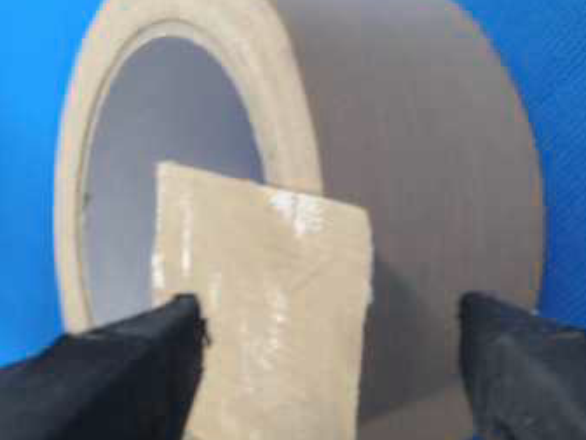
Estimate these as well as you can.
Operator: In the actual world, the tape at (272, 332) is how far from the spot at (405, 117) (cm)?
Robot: Close to 4 cm.
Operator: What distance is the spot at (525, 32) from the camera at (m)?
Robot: It's roughly 0.18 m from the lens.
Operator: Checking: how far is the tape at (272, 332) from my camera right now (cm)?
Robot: Roughly 16 cm.
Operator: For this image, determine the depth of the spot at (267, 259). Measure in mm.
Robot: About 164 mm from the camera.
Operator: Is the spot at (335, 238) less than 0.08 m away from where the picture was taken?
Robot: No.
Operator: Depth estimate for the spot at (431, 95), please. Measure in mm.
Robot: I'd estimate 170 mm.
